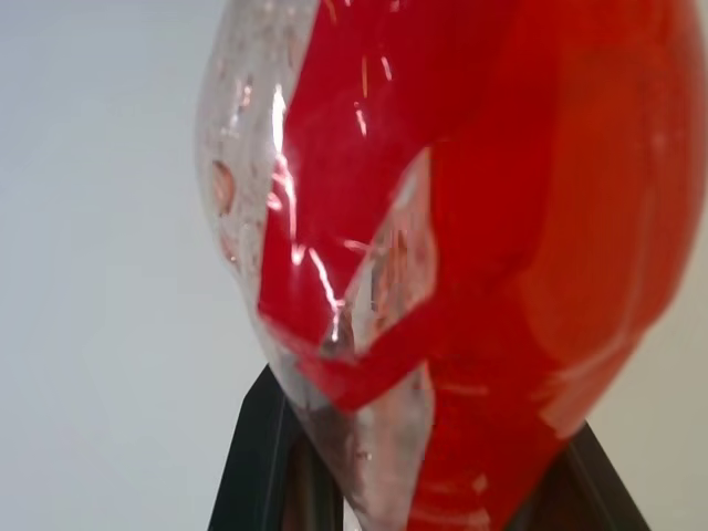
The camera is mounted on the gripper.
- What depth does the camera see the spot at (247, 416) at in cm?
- ~6.9 cm
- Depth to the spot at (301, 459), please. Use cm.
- ~6.2 cm
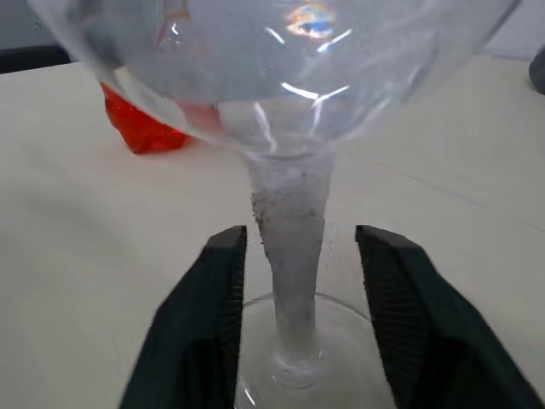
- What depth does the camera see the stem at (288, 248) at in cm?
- ~7.6 cm
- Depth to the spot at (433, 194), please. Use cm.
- ~20.0 cm
